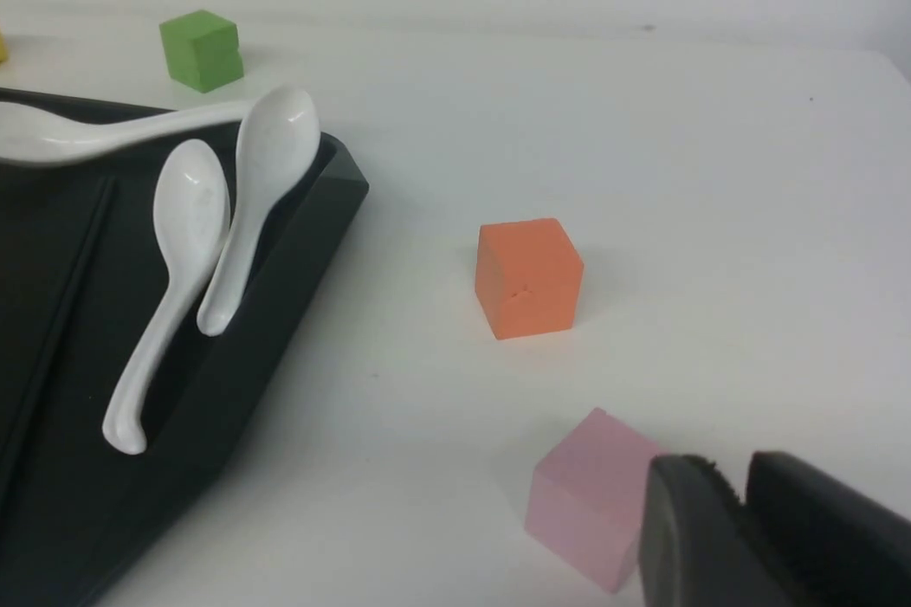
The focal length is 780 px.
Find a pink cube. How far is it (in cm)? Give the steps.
Pixel: (590, 499)
Endpoints: (561, 557), (638, 432)
Size in pixels = sqrt((638 - 561)^2 + (557 - 432)^2) = 147 px
True size: about 4.5 cm
Distance = focal length * true size / size in pixels = 780 * 4.5 / 147 = 23.9 cm
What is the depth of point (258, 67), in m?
0.51
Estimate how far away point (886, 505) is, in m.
0.26
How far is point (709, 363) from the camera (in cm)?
30.4
